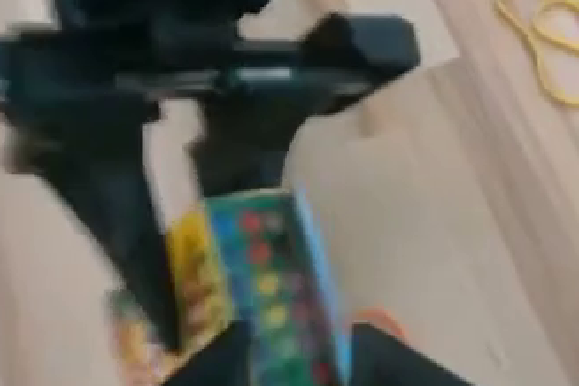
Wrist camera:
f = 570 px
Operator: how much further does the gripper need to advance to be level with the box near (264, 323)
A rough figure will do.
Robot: 1 inch
